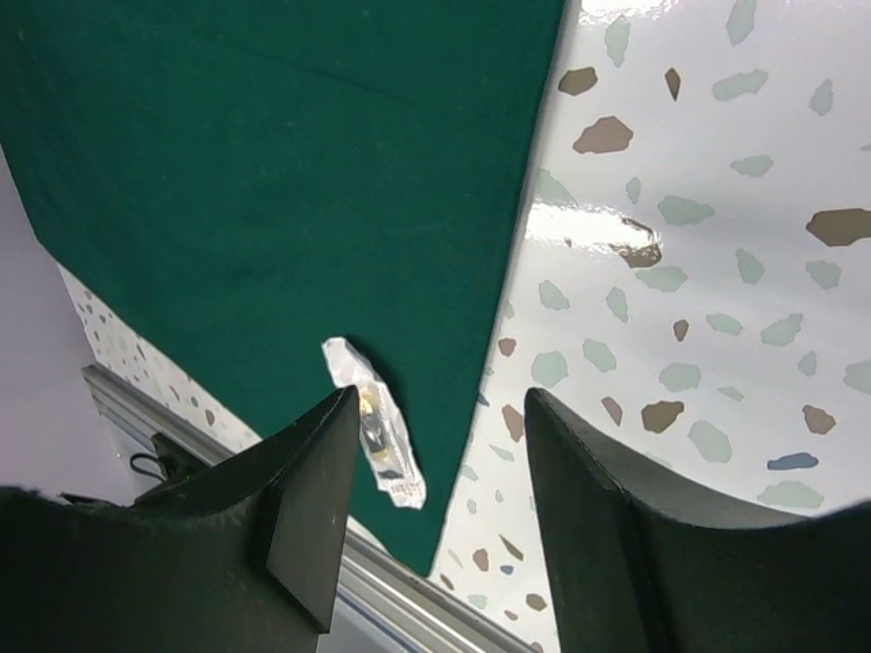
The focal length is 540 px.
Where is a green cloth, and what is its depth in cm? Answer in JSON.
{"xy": [270, 177], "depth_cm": 29.8}
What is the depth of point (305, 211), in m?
0.292
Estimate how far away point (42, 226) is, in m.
0.583
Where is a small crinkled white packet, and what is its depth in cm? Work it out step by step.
Location: (385, 441)
Edges: (342, 338), (413, 507)
Span in pixels = sqrt((413 - 342)**2 + (507 - 338)**2) = 183 px
True span ~ 11.6 cm
Depth = focal length * true span / span in pixels = 540 * 11.6 / 183 = 34.2 cm
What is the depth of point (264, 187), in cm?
30.6
